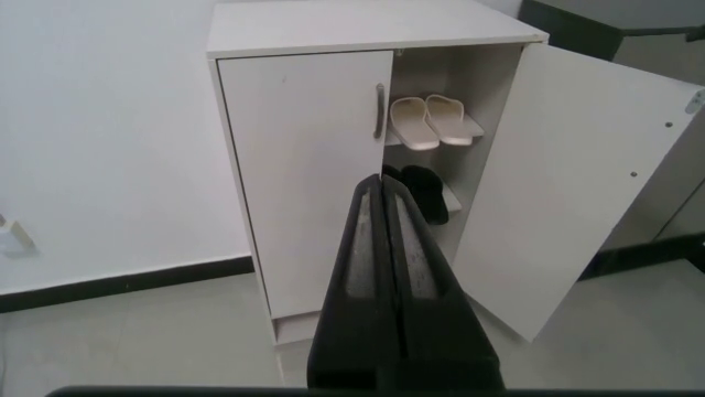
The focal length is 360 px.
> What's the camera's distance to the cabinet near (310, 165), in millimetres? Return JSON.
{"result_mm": 530}
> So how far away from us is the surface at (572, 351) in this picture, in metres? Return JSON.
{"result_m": 0.893}
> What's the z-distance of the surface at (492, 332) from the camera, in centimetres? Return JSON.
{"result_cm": 90.6}
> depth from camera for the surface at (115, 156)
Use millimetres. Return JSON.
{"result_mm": 711}
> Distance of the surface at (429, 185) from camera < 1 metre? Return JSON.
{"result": true}
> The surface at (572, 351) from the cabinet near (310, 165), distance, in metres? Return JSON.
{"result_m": 0.830}
